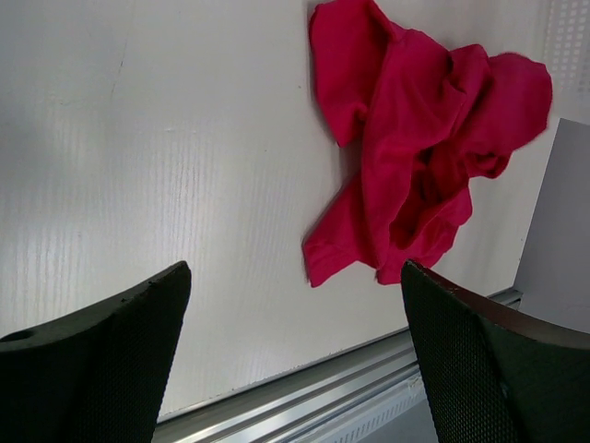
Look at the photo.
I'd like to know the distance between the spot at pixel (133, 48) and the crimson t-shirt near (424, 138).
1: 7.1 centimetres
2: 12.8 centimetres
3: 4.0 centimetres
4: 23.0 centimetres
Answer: 4: 23.0 centimetres
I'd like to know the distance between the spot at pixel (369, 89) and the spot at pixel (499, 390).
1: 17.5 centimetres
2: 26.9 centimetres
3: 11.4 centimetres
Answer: 2: 26.9 centimetres
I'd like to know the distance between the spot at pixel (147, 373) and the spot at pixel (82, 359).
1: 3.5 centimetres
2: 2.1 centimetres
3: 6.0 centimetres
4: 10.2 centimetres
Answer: 1: 3.5 centimetres
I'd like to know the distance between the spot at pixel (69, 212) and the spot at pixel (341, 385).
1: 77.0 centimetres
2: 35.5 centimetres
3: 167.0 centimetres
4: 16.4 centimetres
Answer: 2: 35.5 centimetres
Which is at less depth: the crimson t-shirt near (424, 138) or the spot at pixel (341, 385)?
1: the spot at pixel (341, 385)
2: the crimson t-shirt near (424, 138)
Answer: 2: the crimson t-shirt near (424, 138)
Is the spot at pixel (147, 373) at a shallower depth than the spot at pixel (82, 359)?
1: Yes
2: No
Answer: 2: No
